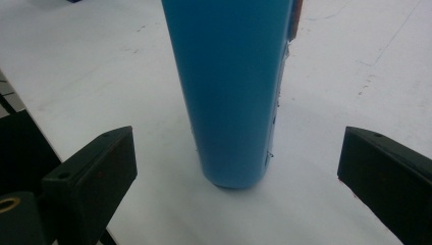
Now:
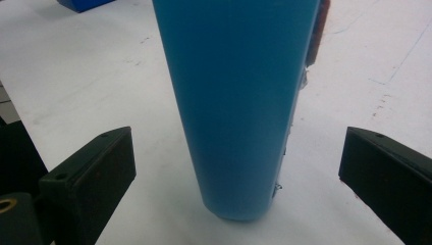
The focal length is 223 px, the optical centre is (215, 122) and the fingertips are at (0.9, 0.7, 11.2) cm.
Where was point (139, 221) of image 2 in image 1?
[144, 194]
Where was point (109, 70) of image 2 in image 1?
[108, 59]
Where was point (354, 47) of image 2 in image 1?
[343, 31]
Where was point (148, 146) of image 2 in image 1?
[149, 127]
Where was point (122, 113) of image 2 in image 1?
[123, 99]
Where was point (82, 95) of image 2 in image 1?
[83, 83]
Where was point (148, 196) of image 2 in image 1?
[152, 171]
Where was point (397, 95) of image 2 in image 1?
[382, 75]
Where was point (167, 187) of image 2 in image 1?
[169, 163]
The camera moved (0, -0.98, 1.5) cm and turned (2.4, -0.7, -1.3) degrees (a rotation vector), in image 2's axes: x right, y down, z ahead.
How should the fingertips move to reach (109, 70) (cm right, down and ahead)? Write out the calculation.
In image 1: (108, 59)
Lens distortion: small
With the camera's turn undone = (108, 59) rotated by (-2.4, 0.7, 1.3) degrees = (114, 67)
Disparity in x = 114 - 109 = 5 px, too small to triangulate
Depth by eye ≈ 31.2 cm
Right of the camera ≈ -15.0 cm
Down from the camera ≈ -7.3 cm
From the fingertips = (right, down, depth) - fingertips = (-15.0, -7.3, 31.2) - (0.9, 0.7, 11.2) = (-15.9, -8.0, 20.0) cm
Is that point where the fingertips would close? no
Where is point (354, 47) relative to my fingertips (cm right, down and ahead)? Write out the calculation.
In image 1: (343, 31)
Lens distortion: small
With the camera's turn undone = (343, 31) rotated by (-2.4, 0.7, 1.3) degrees = (347, 44)
Disparity in x = 347 - 354 = -7 px, too small to triangulate
Depth by eye ≈ 28.8 cm
Right of the camera ≈ 18.1 cm
Down from the camera ≈ -9.8 cm
From the fingertips = (right, down, depth) - fingertips = (18.1, -9.8, 28.8) - (0.9, 0.7, 11.2) = (17.2, -10.5, 17.6) cm
Is that point where the fingertips would close? no
